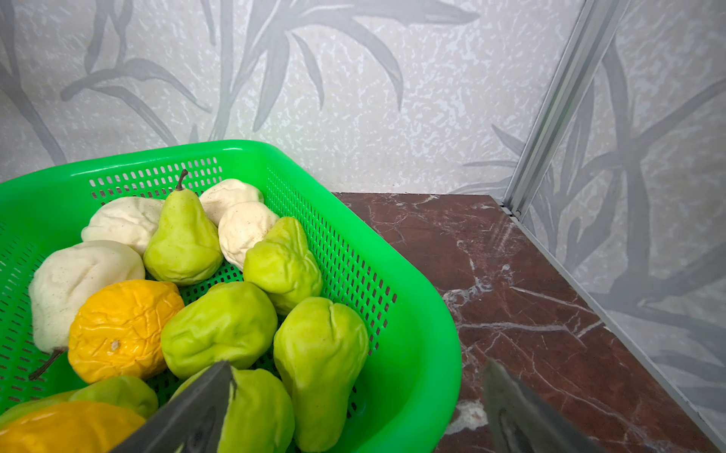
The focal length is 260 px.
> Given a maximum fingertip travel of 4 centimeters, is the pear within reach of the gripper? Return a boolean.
false
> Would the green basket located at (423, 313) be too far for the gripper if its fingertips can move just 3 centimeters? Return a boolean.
true
